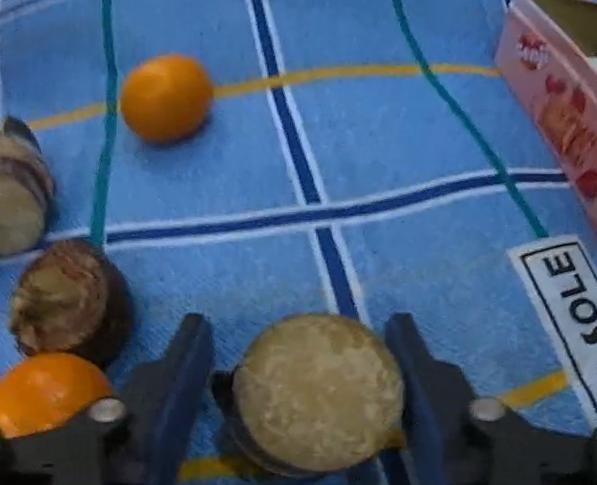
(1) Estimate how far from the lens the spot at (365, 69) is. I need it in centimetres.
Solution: 20.5 centimetres
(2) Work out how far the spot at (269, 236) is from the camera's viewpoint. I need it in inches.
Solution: 5.9 inches
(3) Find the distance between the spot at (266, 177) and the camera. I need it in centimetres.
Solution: 16.7 centimetres
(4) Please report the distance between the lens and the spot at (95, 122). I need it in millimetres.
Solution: 187 millimetres
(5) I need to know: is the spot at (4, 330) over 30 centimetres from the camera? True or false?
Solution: false
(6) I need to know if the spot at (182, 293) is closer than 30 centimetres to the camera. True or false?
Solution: true
